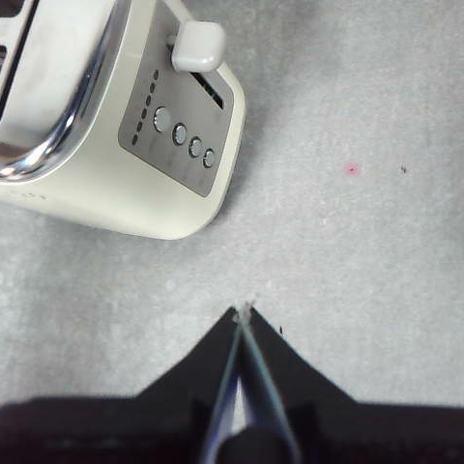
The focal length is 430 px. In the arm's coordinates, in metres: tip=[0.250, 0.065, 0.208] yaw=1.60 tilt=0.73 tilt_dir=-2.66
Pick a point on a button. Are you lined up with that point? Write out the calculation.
Button: at (161, 120)
Where the gripper would land if lowered vertically: (346, 337)
Error right in the picture ≈ -0.080 m
Error up in the picture ≈ 0.116 m
Picture right, in the arm's axes = (cos(yaw), sin(yaw)) = (cos(1.60), sin(1.60)) = (-0.029, 1.000)
Picture up, in the arm's axes = (-sin(yaw), cos(yaw)) = (-1.000, -0.029)
Move = error right · picture right + error up · picture up = -0.080 · (-0.029, 1.000) + 0.116 · (-1.000, -0.029) = (-0.114, -0.083) m
New position = tip + move = (0.250, 0.065) + (-0.114, -0.083) = (0.136, -0.018) m
Distance to move = √((-0.114)² + (-0.083)²) = 0.141 m
Lined up (within 0.02 m)? 0.141 ≥ 0.02, so no
